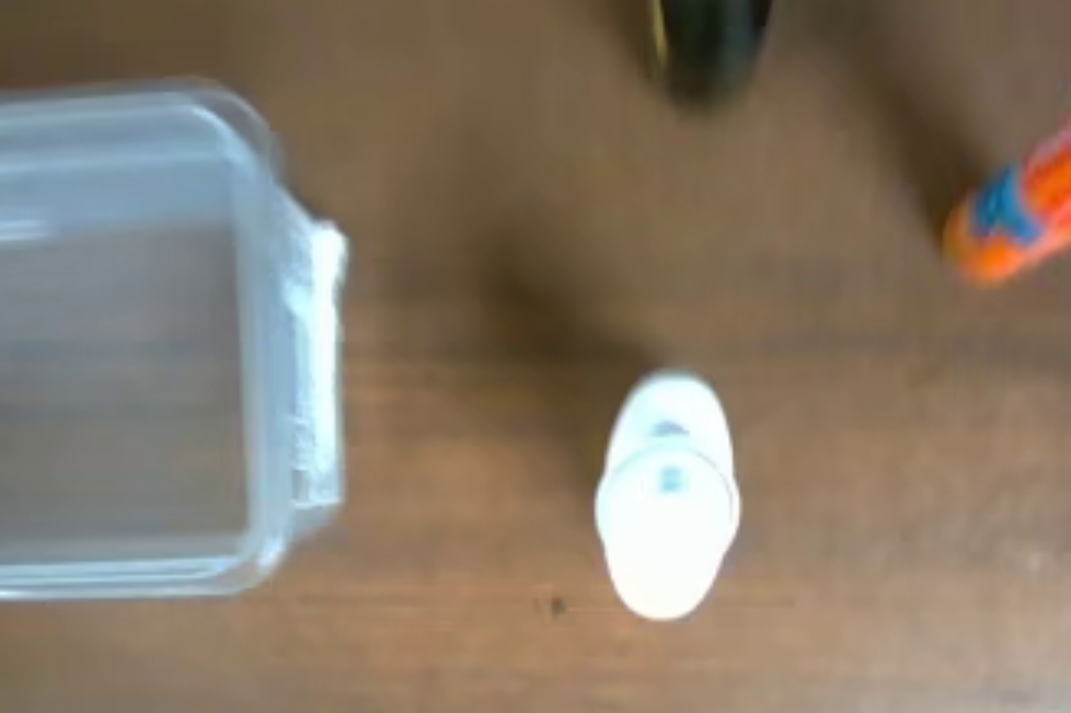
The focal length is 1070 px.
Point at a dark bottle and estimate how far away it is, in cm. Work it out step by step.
Location: (694, 34)
Endpoints: (655, 11), (770, 11)
Size in pixels = 770 - 655 = 115 px
Physical size ≈ 3.1 cm
Depth = focal length × physical size / size in pixels = 1070 × 3.1 / 115 = 28.8 cm
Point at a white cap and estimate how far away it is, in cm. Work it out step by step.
Location: (665, 494)
Endpoints: (599, 496), (737, 496)
Size in pixels = 737 - 599 = 138 px
Physical size ≈ 2.9 cm
Depth = focal length × physical size / size in pixels = 1070 × 2.9 / 138 = 22.5 cm
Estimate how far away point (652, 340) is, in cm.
36.1
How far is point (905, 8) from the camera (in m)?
0.345
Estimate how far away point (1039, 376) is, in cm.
34.2
